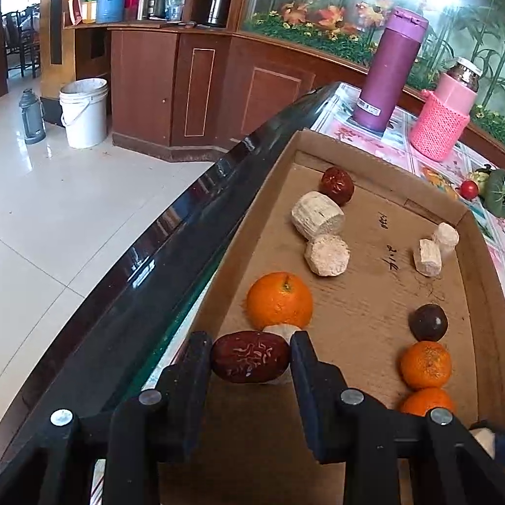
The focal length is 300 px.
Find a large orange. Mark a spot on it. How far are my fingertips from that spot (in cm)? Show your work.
Where the fingertips would meet: pixel (250, 338), depth ≈ 13.1 cm
Large orange: pixel (278, 298), depth ≈ 14.8 cm
Ahead = object depth - fingertip depth = 14.8 - 13.1 = 1.7 cm
Right of the fingertips ≈ 1.4 cm
Down from the fingertips ≈ -1.6 cm
Total distance = sqrt(ahead^2 + right^2 + down^2) = sqrt(1.7^2 + 1.4^2 + (-1.6)^2) = 2.7 cm
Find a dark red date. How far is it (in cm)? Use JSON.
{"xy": [243, 356], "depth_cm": 11.1}
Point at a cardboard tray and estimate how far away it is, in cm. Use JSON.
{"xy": [251, 477], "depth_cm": 11.3}
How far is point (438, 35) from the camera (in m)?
0.831
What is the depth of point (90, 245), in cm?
109.0
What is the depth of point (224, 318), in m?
0.166
